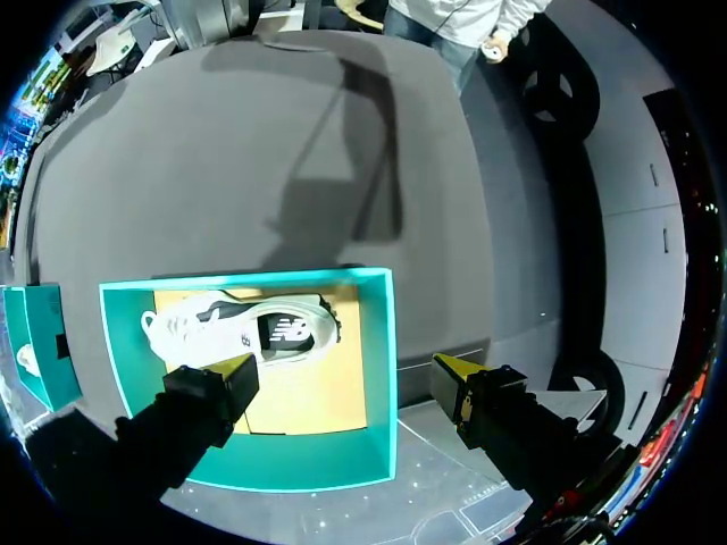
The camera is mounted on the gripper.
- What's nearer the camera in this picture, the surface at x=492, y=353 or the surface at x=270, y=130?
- The surface at x=270, y=130.
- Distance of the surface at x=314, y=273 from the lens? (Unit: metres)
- 0.229 metres.
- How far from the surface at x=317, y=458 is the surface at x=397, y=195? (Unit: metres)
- 0.453 metres.
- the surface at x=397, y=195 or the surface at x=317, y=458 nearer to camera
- The surface at x=317, y=458.
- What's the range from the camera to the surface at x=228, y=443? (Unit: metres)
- 0.290 metres.
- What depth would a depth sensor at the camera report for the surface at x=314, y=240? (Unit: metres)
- 0.368 metres.
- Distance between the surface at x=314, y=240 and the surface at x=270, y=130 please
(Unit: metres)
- 0.220 metres.
